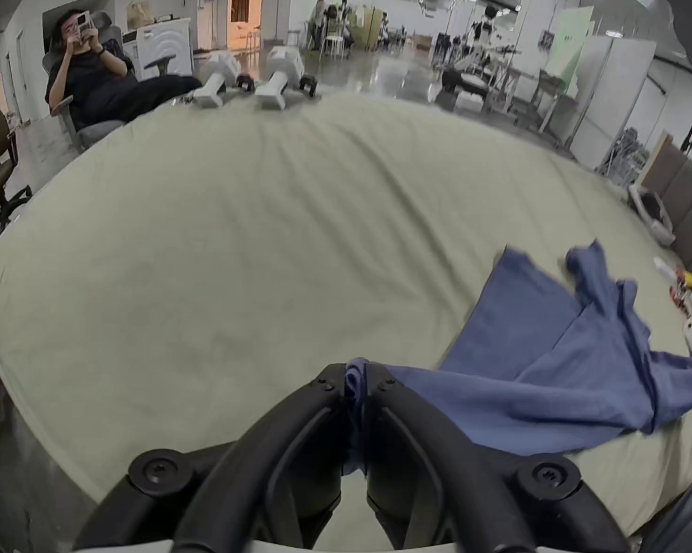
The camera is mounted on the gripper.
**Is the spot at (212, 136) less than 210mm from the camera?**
nope

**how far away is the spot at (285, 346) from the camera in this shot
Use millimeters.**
237mm

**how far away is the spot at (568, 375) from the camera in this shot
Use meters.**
0.224m

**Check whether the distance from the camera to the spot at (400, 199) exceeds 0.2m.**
yep

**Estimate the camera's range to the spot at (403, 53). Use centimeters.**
471.7cm

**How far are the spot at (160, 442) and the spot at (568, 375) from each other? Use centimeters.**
41.8cm

